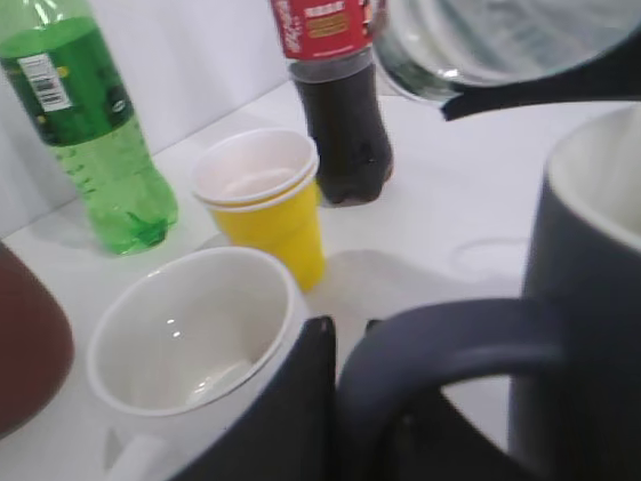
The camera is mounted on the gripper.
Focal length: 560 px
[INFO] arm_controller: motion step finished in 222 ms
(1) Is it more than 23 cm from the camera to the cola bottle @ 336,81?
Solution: yes
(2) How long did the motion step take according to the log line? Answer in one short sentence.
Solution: The motion step took 222 ms.
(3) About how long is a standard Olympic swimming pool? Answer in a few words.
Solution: 50 metres
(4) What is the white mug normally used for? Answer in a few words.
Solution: Drinking hot drinks
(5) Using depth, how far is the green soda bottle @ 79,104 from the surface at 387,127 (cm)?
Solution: 25.2 cm
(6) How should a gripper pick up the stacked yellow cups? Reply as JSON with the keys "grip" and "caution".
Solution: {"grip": "hold the sides gently", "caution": "do not squeeze hard, as thin cups can crush"}
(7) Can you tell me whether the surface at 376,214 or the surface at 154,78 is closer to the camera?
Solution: the surface at 376,214
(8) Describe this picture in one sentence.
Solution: A close-up view of a white surface holding mugs, yellow cups, a green bottle and a dark bottle with a red label.
